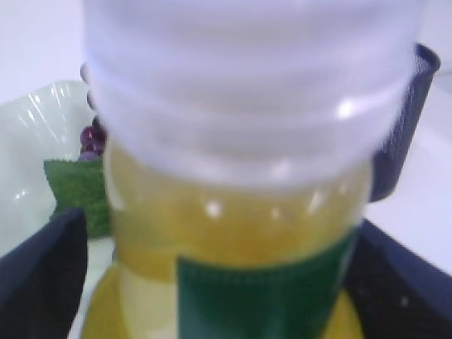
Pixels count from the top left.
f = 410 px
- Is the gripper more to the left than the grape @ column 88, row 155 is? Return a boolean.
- False
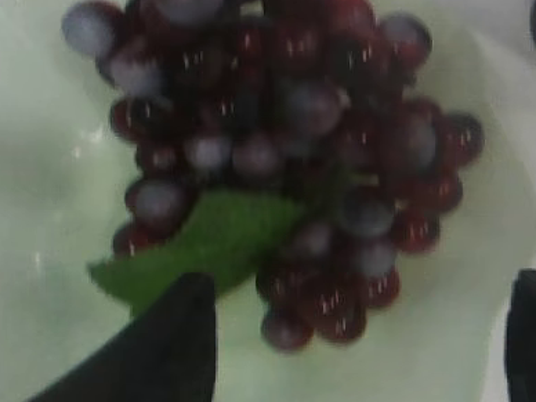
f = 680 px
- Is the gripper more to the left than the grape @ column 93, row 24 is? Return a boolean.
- False
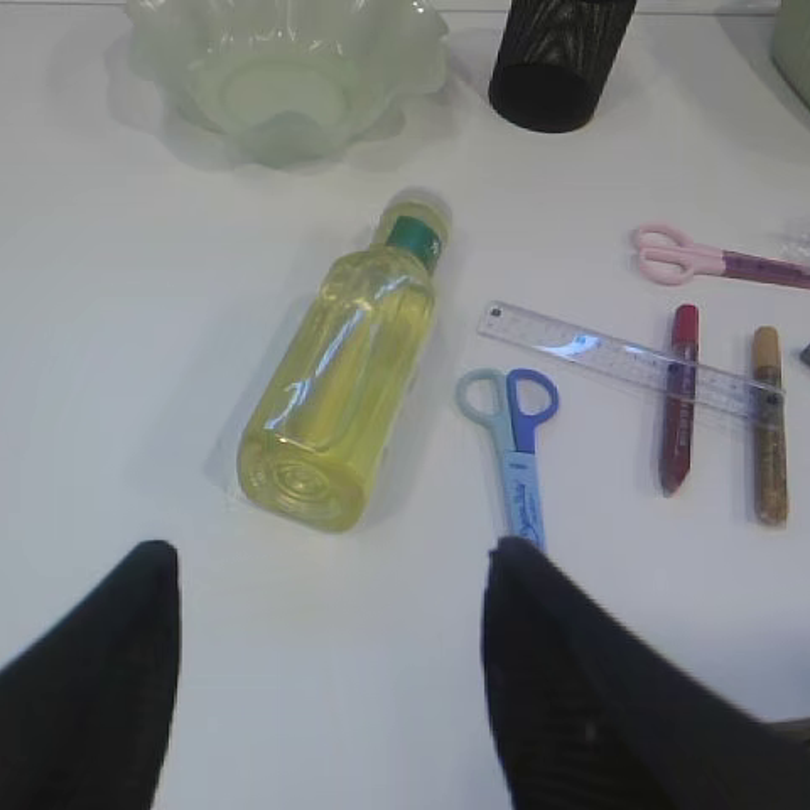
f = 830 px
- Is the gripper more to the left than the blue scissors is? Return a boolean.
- True
